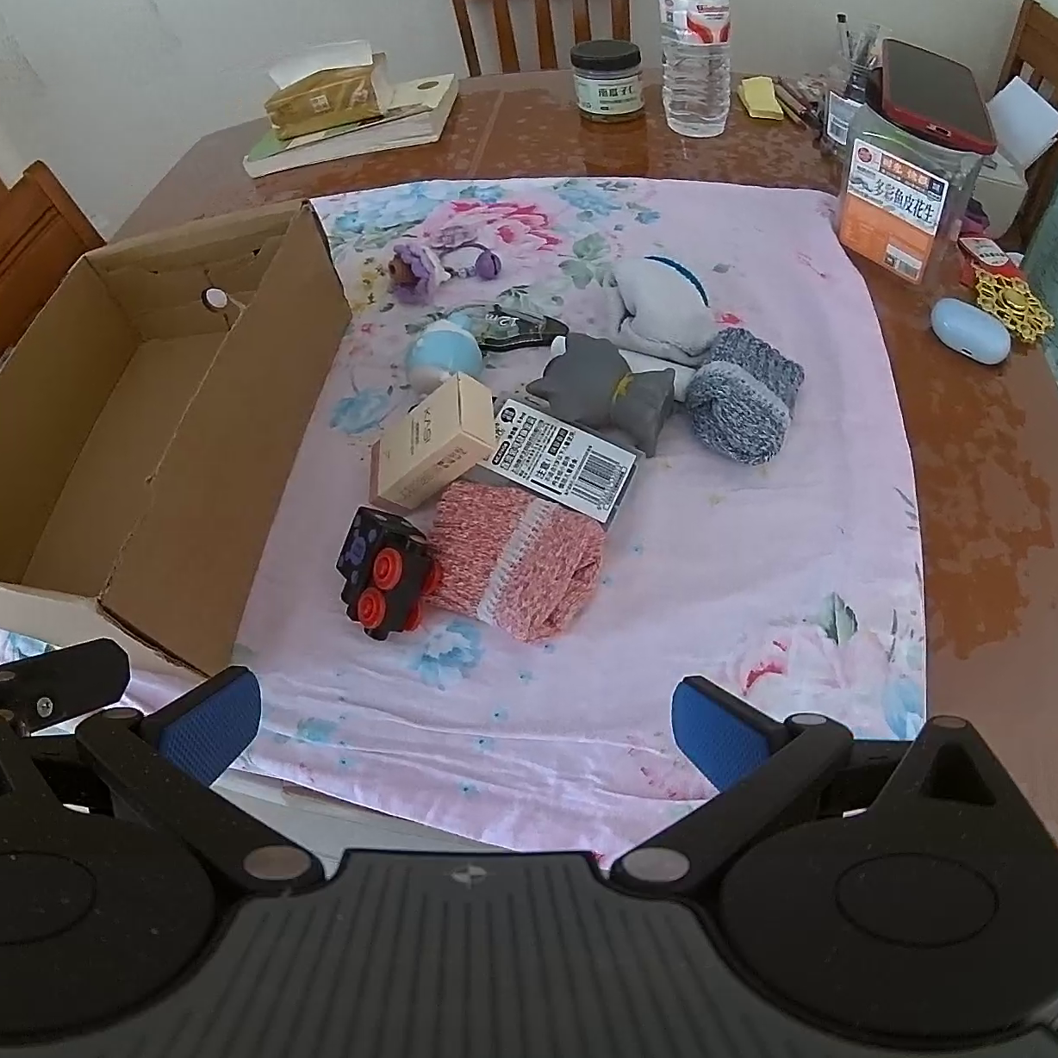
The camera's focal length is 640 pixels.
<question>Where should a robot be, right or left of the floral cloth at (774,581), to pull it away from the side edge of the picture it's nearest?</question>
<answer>Left</answer>
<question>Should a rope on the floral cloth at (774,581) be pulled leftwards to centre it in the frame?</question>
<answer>Yes</answer>
